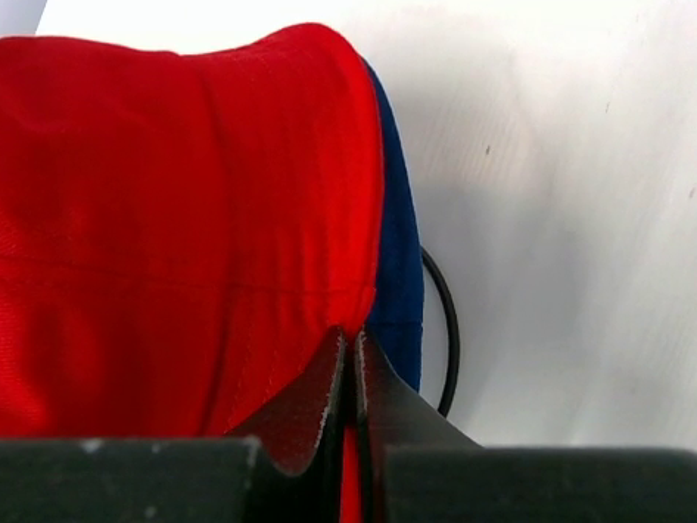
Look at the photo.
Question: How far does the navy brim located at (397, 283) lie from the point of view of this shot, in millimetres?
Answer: 165 mm

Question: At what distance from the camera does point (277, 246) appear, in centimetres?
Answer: 15.9 cm

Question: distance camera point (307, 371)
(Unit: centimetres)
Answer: 11.1 cm

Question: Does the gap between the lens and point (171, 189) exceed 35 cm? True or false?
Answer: False

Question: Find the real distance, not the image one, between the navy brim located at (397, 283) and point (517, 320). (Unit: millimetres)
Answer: 103 mm

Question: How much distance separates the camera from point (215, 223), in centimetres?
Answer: 15.7 cm

